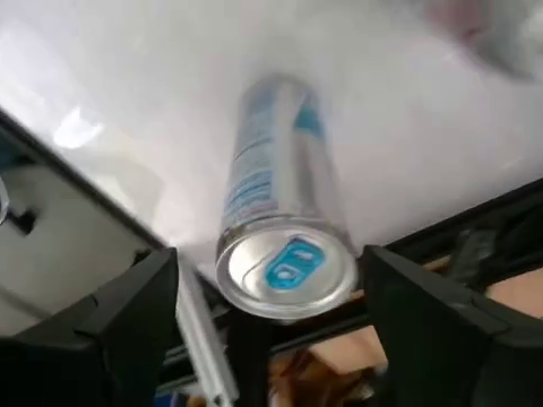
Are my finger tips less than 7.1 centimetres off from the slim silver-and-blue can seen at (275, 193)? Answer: yes
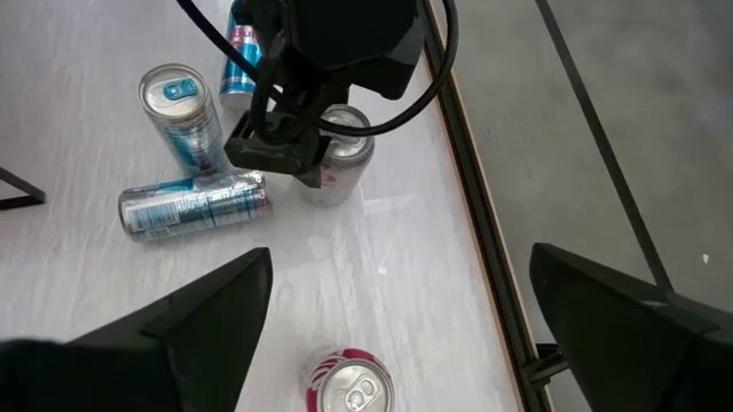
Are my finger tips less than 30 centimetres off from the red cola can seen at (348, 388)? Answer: yes
